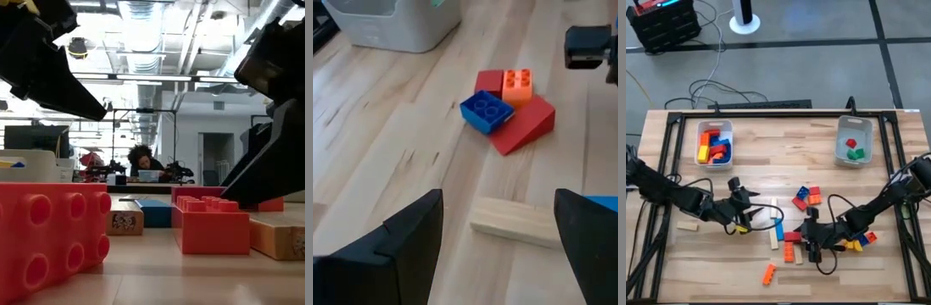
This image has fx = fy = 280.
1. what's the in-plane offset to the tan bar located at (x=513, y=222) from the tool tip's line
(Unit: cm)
Right 1.9 cm / down 6.0 cm.
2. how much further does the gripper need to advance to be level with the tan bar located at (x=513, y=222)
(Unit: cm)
7.6 cm.
